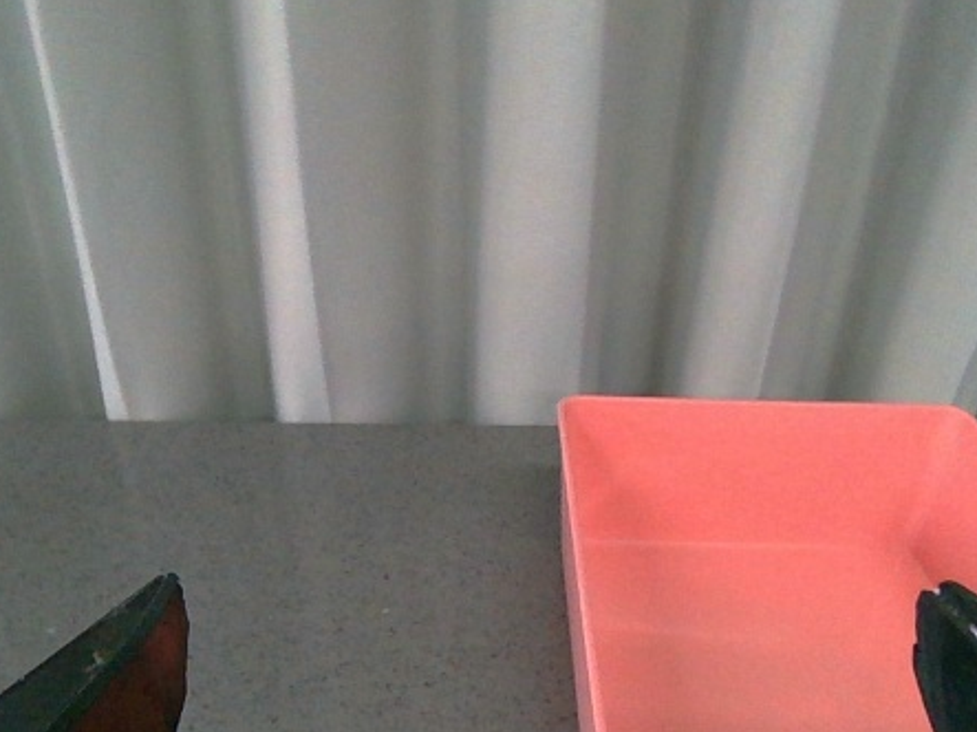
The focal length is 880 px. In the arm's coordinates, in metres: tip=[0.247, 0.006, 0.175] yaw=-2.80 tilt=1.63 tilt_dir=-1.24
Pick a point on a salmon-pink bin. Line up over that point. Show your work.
Salmon-pink bin: at (795, 706)
Going straight down, the gripper lands: below the image
Gap right in the image ~ 0.158 m
Gap up in the image ~ 0.254 m
Image right, in the arm's axes = (cos(yaw), sin(yaw)) = (cos(-2.80), sin(-2.80)) = (-0.942, -0.335)
Image up, in the arm's axes = (-sin(yaw), cos(yaw)) = (0.335, -0.942)
Move = gap right * image right + gap up * image up = 0.158 * (-0.942, -0.335) + 0.254 * (0.335, -0.942) = (-0.064, -0.292) m
New position = tip + move = (0.247, 0.006) + (-0.064, -0.292) = (0.183, -0.286) m
Length of the move = sqrt((-0.064)**2 + (-0.292)**2) = 0.299 m
Already lined up (within 0.02 m)? 0.299 >= 0.02, so no
